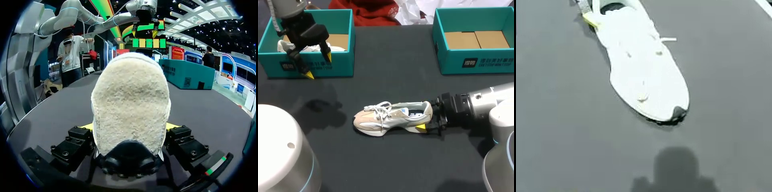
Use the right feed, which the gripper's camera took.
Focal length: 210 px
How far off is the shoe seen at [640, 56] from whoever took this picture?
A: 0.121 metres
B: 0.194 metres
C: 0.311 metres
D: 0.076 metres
C
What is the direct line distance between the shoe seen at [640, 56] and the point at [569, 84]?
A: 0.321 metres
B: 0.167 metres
B
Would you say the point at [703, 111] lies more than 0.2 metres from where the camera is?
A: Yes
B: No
A
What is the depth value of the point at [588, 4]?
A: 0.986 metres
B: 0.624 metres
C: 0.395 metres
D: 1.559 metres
C
